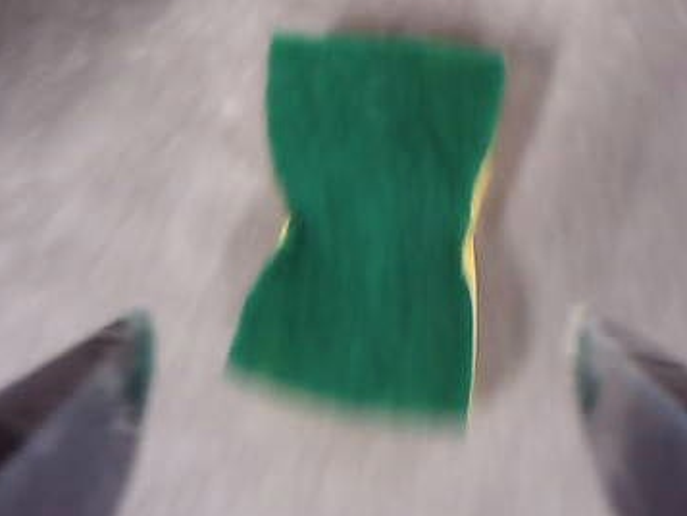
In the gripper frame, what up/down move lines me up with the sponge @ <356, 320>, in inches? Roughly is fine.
Down 2 inches.

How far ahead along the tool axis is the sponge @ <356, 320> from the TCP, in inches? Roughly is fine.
4 inches.

